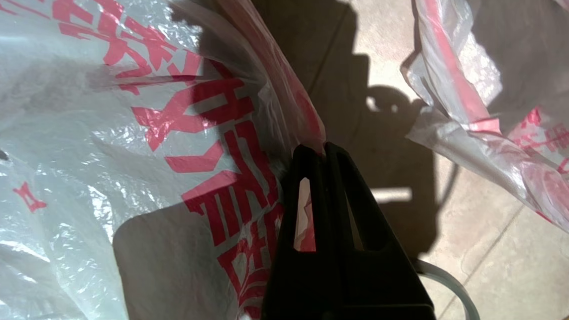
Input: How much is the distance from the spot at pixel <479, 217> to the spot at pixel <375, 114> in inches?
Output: 7.7
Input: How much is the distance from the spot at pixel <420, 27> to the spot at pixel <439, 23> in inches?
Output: 0.7
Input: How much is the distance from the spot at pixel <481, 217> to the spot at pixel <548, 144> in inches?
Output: 6.0
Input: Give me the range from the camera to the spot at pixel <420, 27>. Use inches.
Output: 12.3
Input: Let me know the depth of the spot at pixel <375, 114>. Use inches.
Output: 14.3
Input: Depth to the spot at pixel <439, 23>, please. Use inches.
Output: 12.0
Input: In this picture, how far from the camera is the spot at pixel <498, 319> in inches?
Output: 17.5
